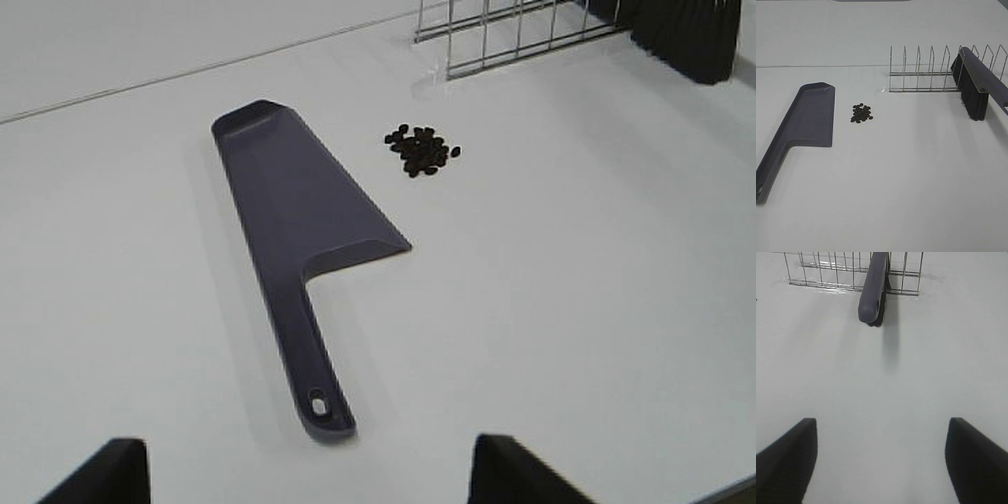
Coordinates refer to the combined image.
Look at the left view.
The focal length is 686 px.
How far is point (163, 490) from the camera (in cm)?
40.1
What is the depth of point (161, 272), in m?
0.52
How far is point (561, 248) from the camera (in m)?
0.50
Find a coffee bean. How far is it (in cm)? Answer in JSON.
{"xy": [422, 152], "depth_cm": 58.8}
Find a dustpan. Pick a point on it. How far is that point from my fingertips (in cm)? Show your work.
Where the fingertips would meet: pixel (307, 486), depth ≈ 12.1 cm
Dustpan: pixel (303, 225), depth ≈ 53.7 cm
Ahead = object depth − fingertip depth = 53.7 − 12.1 = 41.6 cm
Right of the fingertips ≈ -0.3 cm
Down from the fingertips ≈ -9.4 cm
Straight-line distance = √(ahead² + right² + down²) = √(41.6² + (-0.3)² + (-9.4)²) = 42.6 cm
